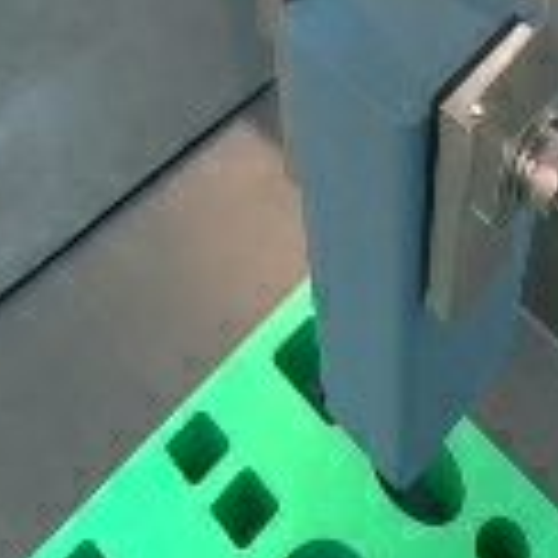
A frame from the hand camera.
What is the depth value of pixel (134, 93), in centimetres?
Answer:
55.9cm
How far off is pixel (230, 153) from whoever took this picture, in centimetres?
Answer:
57.0cm
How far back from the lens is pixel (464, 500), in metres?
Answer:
0.358m
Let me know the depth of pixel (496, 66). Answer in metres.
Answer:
0.112m
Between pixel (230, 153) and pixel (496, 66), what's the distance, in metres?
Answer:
0.466m
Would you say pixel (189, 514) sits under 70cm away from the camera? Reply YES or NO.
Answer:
YES
